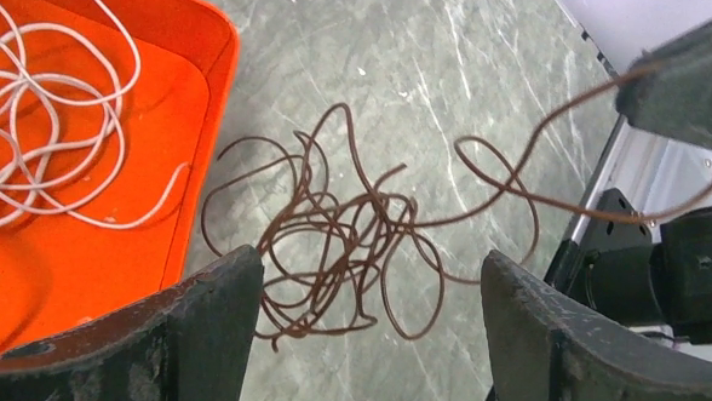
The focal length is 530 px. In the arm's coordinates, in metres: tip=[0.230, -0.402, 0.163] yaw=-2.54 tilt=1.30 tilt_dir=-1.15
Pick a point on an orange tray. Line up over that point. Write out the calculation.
Orange tray: pixel (76, 268)
Where the gripper would land: (219, 317)
Error right in the picture: about -0.067 m
Error up in the picture: about 0.016 m
Picture right, in the arm's axes = (cos(yaw), sin(yaw)) = (cos(-2.54), sin(-2.54)) = (-0.824, -0.566)
Picture up, in the arm's axes = (-sin(yaw), cos(yaw)) = (0.566, -0.824)
Move = error right * picture right + error up * picture up = -0.067 * (-0.824, -0.566) + 0.016 * (0.566, -0.824) = (0.064, 0.025) m
Target = tip + move = (0.230, -0.402) + (0.064, 0.025) = (0.294, -0.377) m
Distance to move = sqrt(0.064^2 + 0.025^2) = 0.069 m
Lined up already (within 0.02 m)? 0.069 >= 0.02, so no
